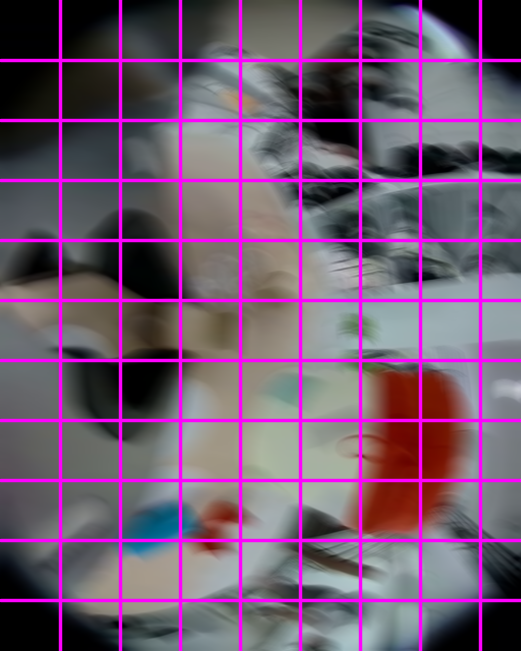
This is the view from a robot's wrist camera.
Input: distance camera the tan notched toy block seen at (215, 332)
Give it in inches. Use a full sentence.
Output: From the lens, the tan notched toy block seen at (215, 332) is about 4.1 inches away.
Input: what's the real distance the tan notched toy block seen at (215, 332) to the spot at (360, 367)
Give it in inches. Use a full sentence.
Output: Going straight from the tan notched toy block seen at (215, 332) to the spot at (360, 367) covers 13.7 inches.
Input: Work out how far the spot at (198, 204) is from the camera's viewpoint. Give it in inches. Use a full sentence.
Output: The depth of the spot at (198, 204) is 4.8 inches.
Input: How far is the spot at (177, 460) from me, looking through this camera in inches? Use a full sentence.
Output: The range from the camera to the spot at (177, 460) is 3.6 inches.
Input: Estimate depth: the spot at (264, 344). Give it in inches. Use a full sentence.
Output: From the lens, the spot at (264, 344) is about 7.2 inches away.
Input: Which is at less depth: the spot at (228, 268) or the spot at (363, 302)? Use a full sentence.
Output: Looking at the spot at (228, 268) and the spot at (363, 302), what sits nearer the lens is the spot at (228, 268).
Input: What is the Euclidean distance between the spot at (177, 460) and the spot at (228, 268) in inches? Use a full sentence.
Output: Taking depth into account, the spot at (177, 460) and the spot at (228, 268) are 7.1 inches apart.
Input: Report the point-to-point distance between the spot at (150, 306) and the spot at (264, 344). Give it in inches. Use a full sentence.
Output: Measured in 3D, the distance from the spot at (150, 306) to the spot at (264, 344) is 4.9 inches.
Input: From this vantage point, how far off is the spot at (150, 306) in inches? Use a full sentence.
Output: The photo places the spot at (150, 306) at a depth of 3.7 inches.
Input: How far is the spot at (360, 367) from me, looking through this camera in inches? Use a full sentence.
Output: Seen from the camera, the spot at (360, 367) lies at a depth of 12.6 inches.
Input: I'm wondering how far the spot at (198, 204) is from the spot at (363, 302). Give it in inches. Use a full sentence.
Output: The straight-line distance between the spot at (363, 302) and the spot at (198, 204) is 31.4 inches.
